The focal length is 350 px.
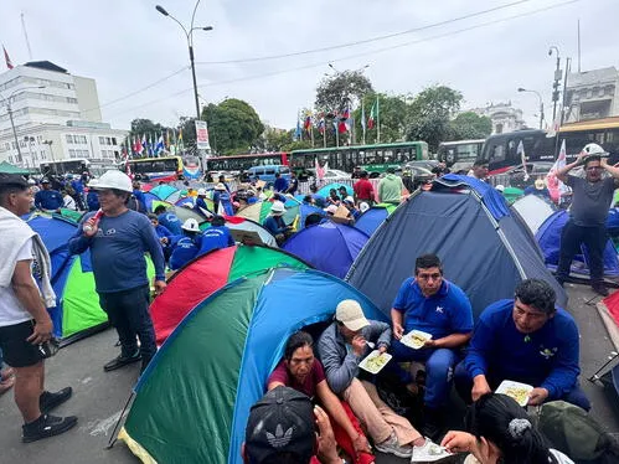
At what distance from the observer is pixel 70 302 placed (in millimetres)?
4711

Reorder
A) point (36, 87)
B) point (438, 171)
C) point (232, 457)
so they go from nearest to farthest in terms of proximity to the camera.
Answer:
point (232, 457), point (438, 171), point (36, 87)

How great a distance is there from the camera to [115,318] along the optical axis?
3661mm

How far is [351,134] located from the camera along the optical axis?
29.8 metres

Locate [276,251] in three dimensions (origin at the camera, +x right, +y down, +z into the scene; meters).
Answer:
(-0.39, 0.23, 4.27)

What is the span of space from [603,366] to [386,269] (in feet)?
7.48

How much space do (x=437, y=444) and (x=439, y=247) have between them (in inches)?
77.9

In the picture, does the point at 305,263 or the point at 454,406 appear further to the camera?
the point at 305,263

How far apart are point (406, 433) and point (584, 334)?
302cm

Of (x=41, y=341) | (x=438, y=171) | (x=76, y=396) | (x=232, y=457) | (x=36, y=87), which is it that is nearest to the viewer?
(x=232, y=457)

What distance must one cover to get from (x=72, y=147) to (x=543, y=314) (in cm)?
6932

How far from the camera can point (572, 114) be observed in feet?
146

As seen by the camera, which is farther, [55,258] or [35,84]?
[35,84]

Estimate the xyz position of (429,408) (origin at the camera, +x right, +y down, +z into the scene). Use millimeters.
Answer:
(976, 1426, 2778)

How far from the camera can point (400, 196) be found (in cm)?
862

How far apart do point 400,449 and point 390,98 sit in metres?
34.8

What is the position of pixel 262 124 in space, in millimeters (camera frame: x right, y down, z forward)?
(-5912, -13808, 45944)

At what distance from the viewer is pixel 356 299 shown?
11.2 ft

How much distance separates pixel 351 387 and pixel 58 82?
74472mm

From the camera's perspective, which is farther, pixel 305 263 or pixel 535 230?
pixel 535 230

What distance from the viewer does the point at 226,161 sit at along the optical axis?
110 ft

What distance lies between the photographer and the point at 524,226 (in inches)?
178

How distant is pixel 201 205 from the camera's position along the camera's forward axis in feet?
29.4
